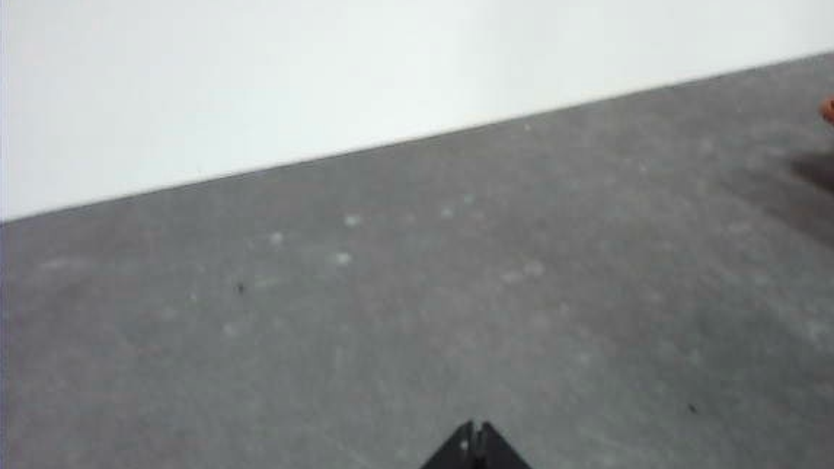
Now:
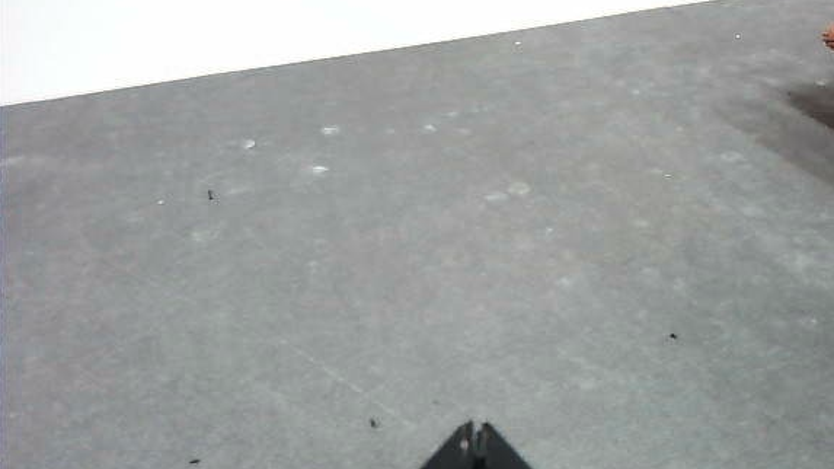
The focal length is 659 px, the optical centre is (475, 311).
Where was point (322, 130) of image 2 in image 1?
[345, 221]
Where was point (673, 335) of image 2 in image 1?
[691, 408]
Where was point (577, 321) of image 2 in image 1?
[596, 397]
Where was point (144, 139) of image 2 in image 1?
[179, 237]
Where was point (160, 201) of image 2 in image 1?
[195, 296]
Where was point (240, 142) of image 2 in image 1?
[269, 235]
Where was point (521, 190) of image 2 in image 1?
[536, 269]
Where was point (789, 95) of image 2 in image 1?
[793, 164]
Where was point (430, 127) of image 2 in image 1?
[447, 213]
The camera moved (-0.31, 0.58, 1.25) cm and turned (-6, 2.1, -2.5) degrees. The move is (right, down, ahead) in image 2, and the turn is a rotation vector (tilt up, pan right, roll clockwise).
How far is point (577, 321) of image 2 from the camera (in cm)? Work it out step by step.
Match in image 1: (596, 397)
Lens distortion: small
With the camera's turn undone = (596, 397) rotated by (6, -2.1, 2.5) degrees = (568, 332)
Parallax in y = 332 − 321 = 11 px
Pixels from centre = 332 − 311 = 21 px
Depth = (focal length × move down − pixels from centre × move ahead) / parallax = (659 × 0.58 − 21 × 1.25) / 11 = (382.22 − 26.25) / 11 = 355.97 / 11 = 32.4 cm
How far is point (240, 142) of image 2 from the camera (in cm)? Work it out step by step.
Match in image 1: (269, 235)
Lens distortion: small
With the camera's turn undone = (269, 235) rotated by (6, -2.1, 2.5) degrees = (243, 153)
Parallax in y = 153 − 142 = 11 px
Pixels from centre = 153 − 311 = -158 px
Depth = (focal length × move down − pixels from centre × move ahead) / parallax = (659 × 0.58 − (-158) × 1.25) / 11 = (382.22 − (-197.5)) / 11 = 579.72 / 11 = 52.7 cm
